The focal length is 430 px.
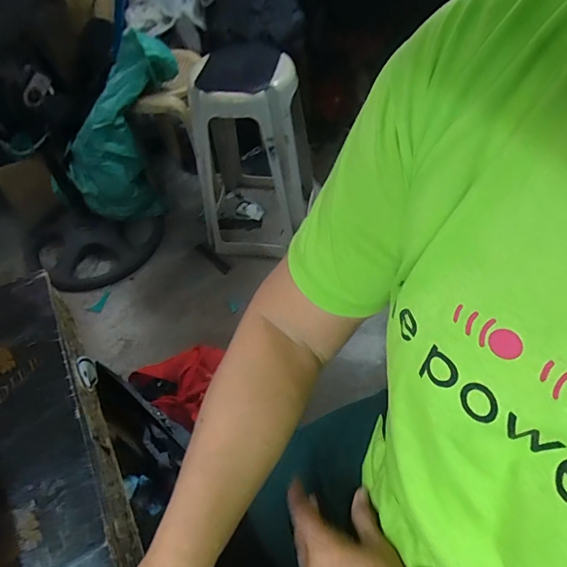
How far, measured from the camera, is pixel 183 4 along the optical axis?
1.286 m

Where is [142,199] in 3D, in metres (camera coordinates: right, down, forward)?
(-0.500, -0.296, 1.506)

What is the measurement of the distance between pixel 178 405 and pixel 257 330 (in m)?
0.650

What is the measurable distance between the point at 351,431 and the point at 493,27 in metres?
0.389

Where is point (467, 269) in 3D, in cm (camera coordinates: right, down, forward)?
(9.3, -0.7, 21.4)

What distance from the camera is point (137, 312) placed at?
1.359 m

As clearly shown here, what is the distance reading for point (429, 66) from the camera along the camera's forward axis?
0.724ft

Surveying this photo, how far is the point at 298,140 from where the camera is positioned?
4.082ft

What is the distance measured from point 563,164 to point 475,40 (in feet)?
0.246

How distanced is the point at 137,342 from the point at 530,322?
125.2 cm

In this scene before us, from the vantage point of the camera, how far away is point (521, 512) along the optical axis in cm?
20.3

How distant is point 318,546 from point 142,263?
1.288 m

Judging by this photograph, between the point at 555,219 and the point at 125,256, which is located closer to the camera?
the point at 555,219

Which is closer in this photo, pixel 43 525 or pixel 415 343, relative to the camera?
pixel 415 343

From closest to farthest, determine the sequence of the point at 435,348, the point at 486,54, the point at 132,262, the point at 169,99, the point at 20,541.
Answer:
the point at 486,54
the point at 435,348
the point at 20,541
the point at 169,99
the point at 132,262

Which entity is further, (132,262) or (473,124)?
(132,262)

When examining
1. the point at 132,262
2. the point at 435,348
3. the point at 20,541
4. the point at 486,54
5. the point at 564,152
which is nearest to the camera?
the point at 564,152

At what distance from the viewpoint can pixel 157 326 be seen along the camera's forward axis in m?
1.337

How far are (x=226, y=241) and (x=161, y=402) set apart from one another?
0.608m

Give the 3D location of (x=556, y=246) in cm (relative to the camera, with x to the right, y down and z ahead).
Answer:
(11.7, -1.6, 18.3)

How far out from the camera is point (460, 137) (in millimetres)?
207

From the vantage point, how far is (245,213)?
1.516m

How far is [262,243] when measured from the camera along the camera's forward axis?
1441 millimetres
